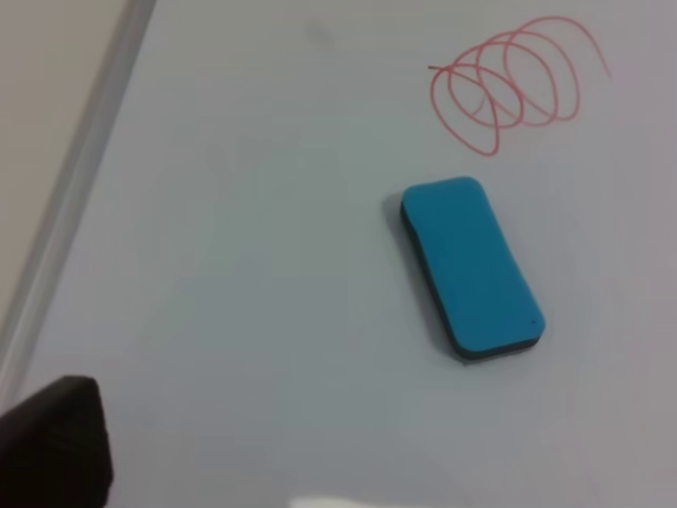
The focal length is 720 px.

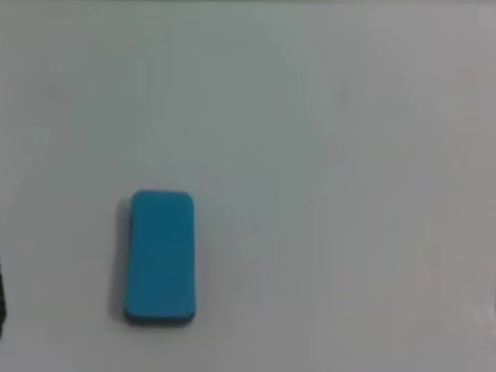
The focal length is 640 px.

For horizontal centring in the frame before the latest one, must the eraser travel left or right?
left
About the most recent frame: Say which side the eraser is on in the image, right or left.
left
